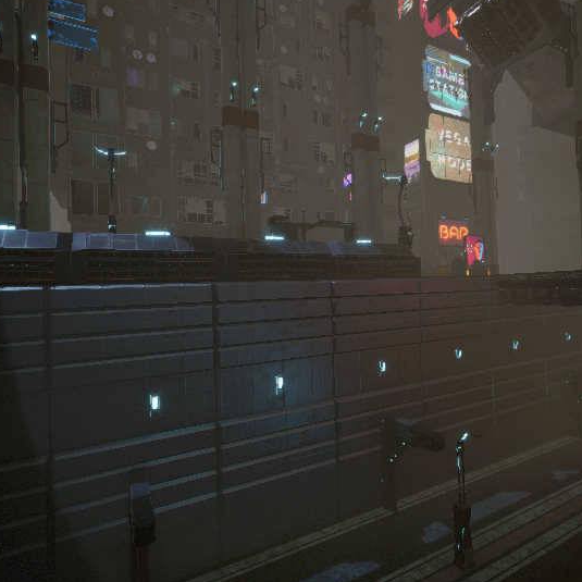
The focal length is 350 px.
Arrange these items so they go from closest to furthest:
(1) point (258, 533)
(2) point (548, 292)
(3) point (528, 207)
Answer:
(1) point (258, 533)
(2) point (548, 292)
(3) point (528, 207)

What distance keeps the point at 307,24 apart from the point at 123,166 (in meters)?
20.9

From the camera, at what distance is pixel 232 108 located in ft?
64.5

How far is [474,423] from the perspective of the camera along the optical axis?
72.8 ft

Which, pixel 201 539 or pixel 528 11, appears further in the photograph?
pixel 528 11

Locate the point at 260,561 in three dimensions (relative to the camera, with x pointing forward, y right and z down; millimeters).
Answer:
(15170, -1322, 11537)

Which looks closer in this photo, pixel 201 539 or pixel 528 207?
pixel 201 539

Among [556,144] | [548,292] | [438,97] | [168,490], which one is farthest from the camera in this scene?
[556,144]

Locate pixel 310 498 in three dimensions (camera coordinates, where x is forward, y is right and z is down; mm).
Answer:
(17040, 916, 9944)

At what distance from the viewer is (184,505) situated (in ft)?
46.4

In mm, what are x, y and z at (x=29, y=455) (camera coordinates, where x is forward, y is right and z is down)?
(11982, -9060, 5671)

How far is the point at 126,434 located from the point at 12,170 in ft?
41.4

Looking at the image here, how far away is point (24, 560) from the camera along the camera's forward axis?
38.5ft

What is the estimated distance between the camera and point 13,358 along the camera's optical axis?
11602 mm

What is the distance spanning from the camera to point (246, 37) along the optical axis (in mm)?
20186

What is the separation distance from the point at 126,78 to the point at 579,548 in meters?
36.0

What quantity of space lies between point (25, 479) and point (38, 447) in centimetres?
99

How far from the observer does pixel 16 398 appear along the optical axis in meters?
11.8

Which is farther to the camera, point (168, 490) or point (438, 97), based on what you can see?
point (438, 97)

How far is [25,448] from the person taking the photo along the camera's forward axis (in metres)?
11.9

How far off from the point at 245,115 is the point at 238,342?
13433mm

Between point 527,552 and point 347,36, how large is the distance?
101 feet

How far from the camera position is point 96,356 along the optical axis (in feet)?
41.8
